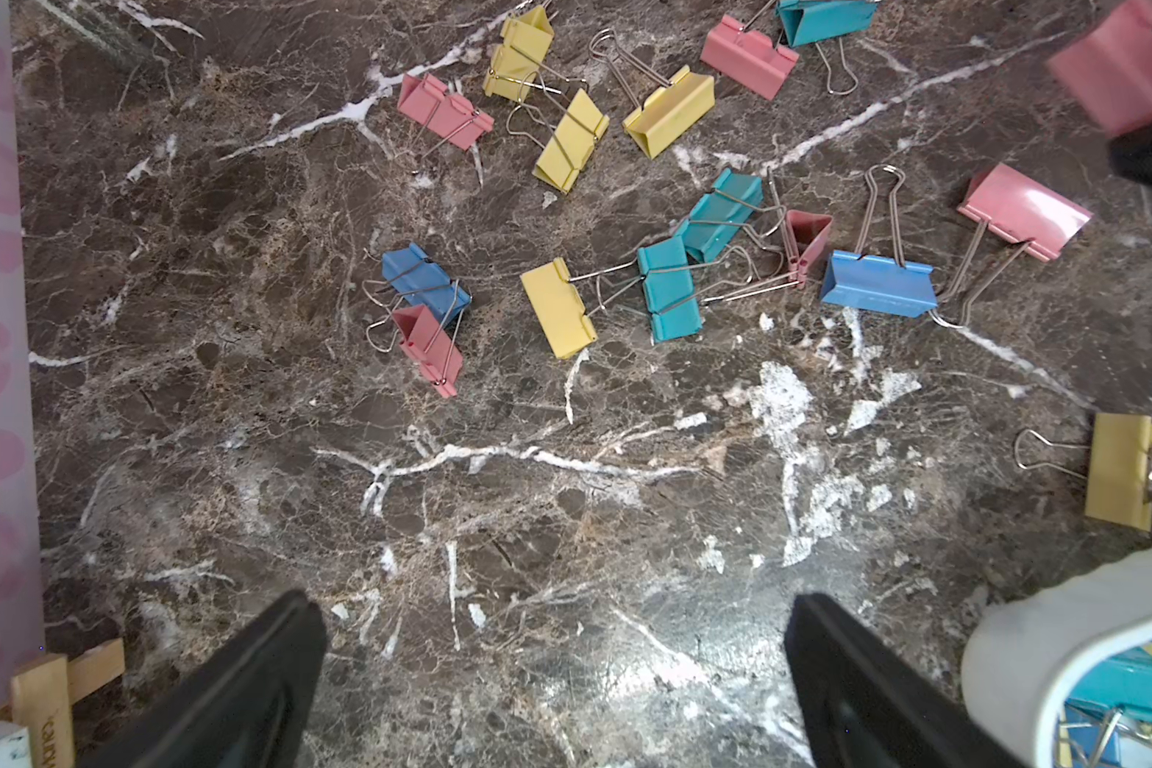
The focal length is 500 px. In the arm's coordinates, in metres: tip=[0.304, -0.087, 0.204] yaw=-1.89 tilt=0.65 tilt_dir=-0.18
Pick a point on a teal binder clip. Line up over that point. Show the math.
Teal binder clip: at (665, 270)
Where the gripper would land: (588, 492)
Gap right in the image ≈ 0.045 m
Gap up in the image ≈ 0.115 m
Image right, in the arm's axes = (cos(yaw), sin(yaw)) = (cos(-1.89), sin(-1.89)) = (-0.314, -0.949)
Image up, in the arm's axes = (-sin(yaw), cos(yaw)) = (0.949, -0.314)
Move = gap right · image right + gap up · image up = 0.045 · (-0.314, -0.949) + 0.115 · (0.949, -0.314) = (0.095, -0.079) m
Goal = tip + move = (0.304, -0.087) + (0.095, -0.079) = (0.399, -0.166) m
Length of the move = √(0.095² + (-0.079)²) = 0.124 m
Already lined up (within 0.02 m)? 0.124 ≥ 0.02, so no
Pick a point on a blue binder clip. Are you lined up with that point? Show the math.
Blue binder clip: at (886, 285)
Where the gripper would land: (588, 492)
Gap right in the image ≈ 0.160 m
Gap up in the image ≈ 0.102 m
Image right, in the arm's axes = (cos(yaw), sin(yaw)) = (cos(-1.89), sin(-1.89)) = (-0.314, -0.949)
Image up, in the arm's axes = (-sin(yaw), cos(yaw)) = (0.949, -0.314)
Move = gap right · image right + gap up · image up = 0.160 · (-0.314, -0.949) + 0.102 · (0.949, -0.314) = (0.047, -0.184) m
Goal = tip + move = (0.304, -0.087) + (0.047, -0.184) = (0.351, -0.271) m
Length of the move = √(0.047² + (-0.184)²) = 0.190 m
Lined up (within 0.02 m)? 0.190 ≥ 0.02, so no
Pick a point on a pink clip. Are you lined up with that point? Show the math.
Pink clip: at (459, 123)
Where the gripper would land: (588, 492)
Gap right in the image ≈ -0.073 m
Gap up in the image ≈ 0.202 m
Image right, in the arm's axes = (cos(yaw), sin(yaw)) = (cos(-1.89), sin(-1.89)) = (-0.314, -0.949)
Image up, in the arm's axes = (-sin(yaw), cos(yaw)) = (0.949, -0.314)
Move = gap right · image right + gap up · image up = -0.073 · (-0.314, -0.949) + 0.202 · (0.949, -0.314) = (0.215, 0.006) m
Goal = tip + move = (0.304, -0.087) + (0.215, 0.006) = (0.519, -0.081) m
Length of the move = √(0.215² + 0.006²) = 0.215 m
Lined up (within 0.02 m)? 0.215 ≥ 0.02, so no
